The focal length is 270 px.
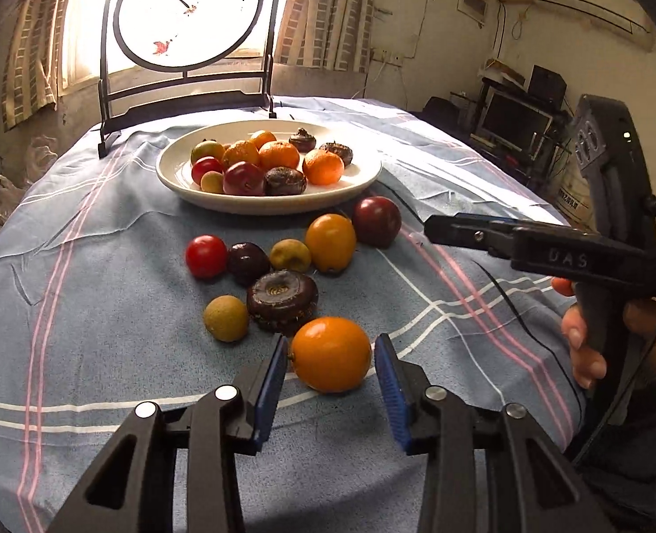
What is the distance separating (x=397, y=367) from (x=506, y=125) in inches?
69.19

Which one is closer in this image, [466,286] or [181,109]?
[466,286]

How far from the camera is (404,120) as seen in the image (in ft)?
2.118

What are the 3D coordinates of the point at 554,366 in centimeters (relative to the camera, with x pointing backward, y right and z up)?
(-13.7, 16.3, -7.1)

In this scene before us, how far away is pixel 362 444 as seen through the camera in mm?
109

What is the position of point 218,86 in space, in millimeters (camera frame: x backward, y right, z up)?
(-947, -480, 796)

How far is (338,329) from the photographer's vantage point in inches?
4.61

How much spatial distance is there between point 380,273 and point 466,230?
0.257 ft

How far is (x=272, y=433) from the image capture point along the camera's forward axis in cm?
11.1

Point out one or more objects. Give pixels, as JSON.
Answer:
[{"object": "black stand", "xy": [185, 22]}, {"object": "white plate", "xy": [359, 182]}]

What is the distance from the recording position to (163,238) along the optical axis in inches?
7.58

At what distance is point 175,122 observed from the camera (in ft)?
1.486

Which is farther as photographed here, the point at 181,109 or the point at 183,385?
the point at 181,109

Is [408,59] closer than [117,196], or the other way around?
[117,196]

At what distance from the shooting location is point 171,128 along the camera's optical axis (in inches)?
16.88

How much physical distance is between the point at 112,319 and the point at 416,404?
0.183 metres

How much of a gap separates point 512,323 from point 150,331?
255 millimetres

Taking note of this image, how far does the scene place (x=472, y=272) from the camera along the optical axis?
0.689 feet
